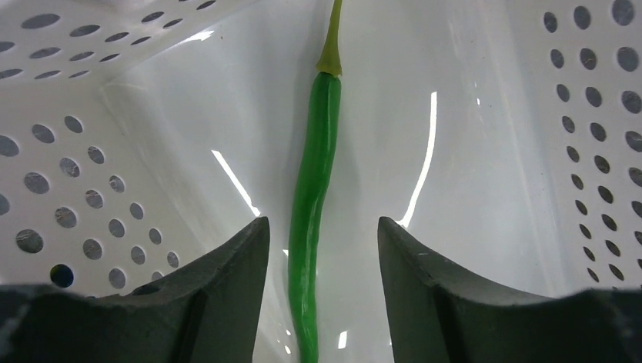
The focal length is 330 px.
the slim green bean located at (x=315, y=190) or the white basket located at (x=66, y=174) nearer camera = white basket
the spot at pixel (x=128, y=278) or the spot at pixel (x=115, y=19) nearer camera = spot at pixel (x=115, y=19)
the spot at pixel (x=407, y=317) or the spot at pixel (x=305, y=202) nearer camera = spot at pixel (x=407, y=317)
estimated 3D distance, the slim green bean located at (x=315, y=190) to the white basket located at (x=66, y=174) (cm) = 10.0
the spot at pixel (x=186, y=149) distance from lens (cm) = 16.5
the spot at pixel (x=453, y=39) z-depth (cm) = 14.8
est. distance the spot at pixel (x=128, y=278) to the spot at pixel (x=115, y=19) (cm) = 9.3
